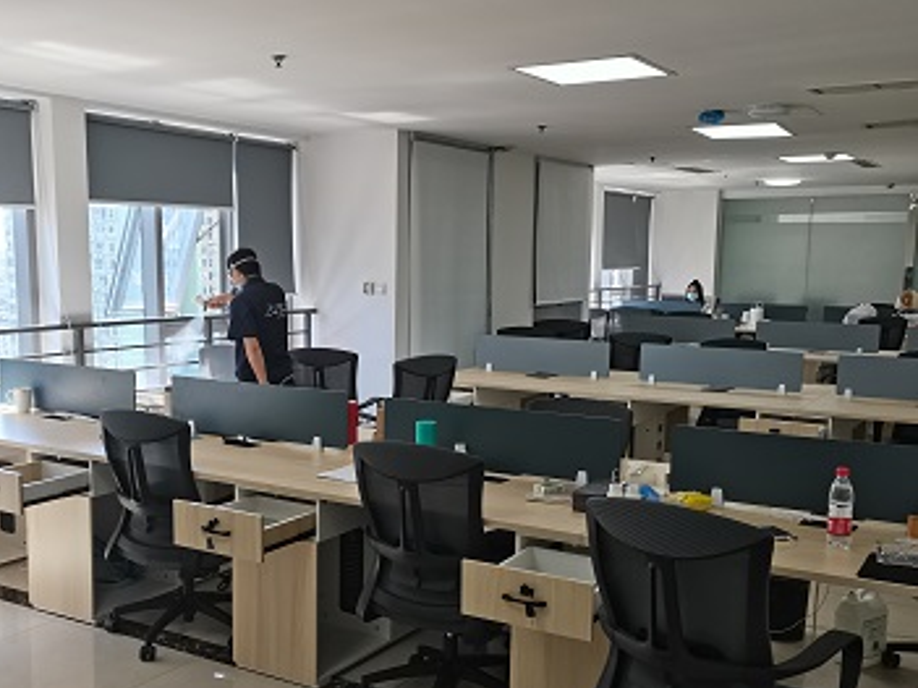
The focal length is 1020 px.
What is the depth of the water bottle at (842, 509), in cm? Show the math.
Endpoints: (842, 466), (839, 544)
Actual size ≈ 22.3 cm
Apparent size = √((842 − 839)² + (544 − 466)²) = 78 px
Distance = focal length × actual size / apparent size = 1020 × 22.3 / 78 = 291.6 cm
